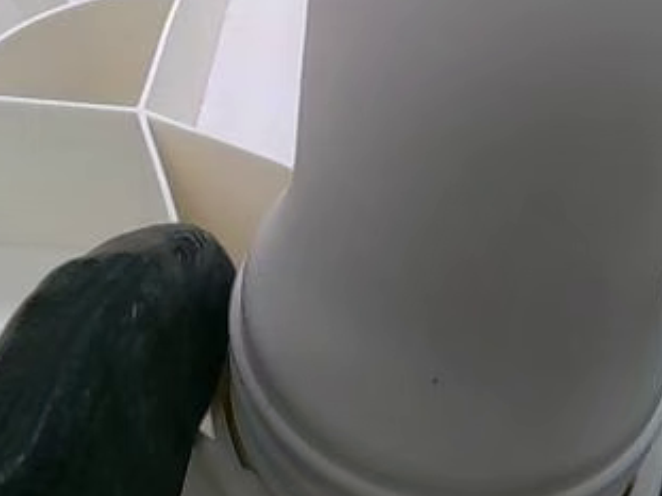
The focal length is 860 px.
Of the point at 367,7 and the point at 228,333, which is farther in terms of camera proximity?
the point at 228,333

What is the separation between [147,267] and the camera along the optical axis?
8.4 centimetres

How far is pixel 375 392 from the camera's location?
7.8 centimetres

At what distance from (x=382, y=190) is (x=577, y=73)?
0.02 meters

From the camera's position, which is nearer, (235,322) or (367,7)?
(367,7)

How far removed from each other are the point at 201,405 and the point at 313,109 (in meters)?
0.03

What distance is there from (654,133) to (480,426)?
3.1 centimetres

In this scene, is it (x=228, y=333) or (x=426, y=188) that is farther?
(x=228, y=333)

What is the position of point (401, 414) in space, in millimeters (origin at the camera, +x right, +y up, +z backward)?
(6, -14, -78)

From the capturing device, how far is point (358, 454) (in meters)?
0.08

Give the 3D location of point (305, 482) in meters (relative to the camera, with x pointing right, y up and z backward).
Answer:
(-0.002, -0.022, -0.086)

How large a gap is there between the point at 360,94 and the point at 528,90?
1.4 cm

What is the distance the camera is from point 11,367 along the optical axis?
0.222ft

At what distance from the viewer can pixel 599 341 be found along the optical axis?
76 mm

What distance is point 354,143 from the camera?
0.07 metres

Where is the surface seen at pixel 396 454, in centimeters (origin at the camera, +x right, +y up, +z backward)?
(0.6, -1.8, -8.0)

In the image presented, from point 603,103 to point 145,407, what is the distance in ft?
0.15

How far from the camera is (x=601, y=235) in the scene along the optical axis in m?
0.07

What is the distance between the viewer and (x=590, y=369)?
0.255 ft

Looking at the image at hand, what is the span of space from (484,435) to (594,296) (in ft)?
0.05

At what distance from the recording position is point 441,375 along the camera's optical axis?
0.08 metres
